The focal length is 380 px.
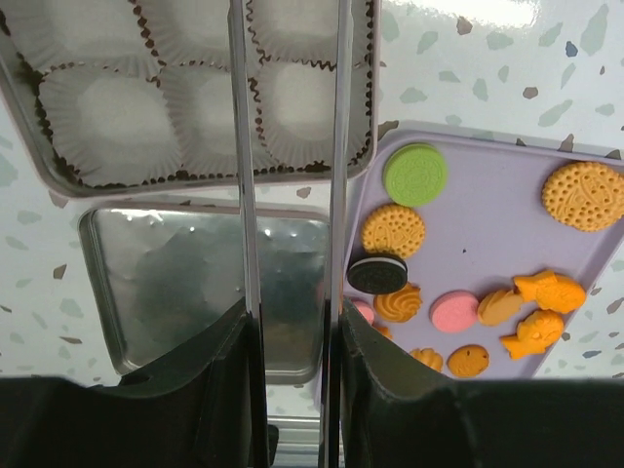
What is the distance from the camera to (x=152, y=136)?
0.780 feet

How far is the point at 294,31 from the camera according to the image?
0.663ft

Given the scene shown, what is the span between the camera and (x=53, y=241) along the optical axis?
0.919 feet

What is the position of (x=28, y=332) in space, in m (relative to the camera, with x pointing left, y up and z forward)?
(0.251, -0.083, 0.326)

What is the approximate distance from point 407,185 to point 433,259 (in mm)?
77

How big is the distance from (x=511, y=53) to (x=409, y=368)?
23.4 centimetres

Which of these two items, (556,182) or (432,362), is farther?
(432,362)

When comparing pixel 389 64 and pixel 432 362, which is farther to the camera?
pixel 432 362

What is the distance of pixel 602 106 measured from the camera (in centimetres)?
25.5

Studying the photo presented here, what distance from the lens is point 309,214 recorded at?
28.2 cm

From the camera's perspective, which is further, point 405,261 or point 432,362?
point 432,362

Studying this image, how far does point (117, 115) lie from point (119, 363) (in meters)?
0.232

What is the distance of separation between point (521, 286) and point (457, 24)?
0.214m

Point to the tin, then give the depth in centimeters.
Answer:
(205, 182), 21.8 centimeters

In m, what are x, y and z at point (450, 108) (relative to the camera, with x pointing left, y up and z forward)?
(-0.087, 0.085, 0.249)

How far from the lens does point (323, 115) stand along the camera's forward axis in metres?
0.237

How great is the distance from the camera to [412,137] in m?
0.251

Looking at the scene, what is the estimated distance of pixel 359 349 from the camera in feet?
0.290
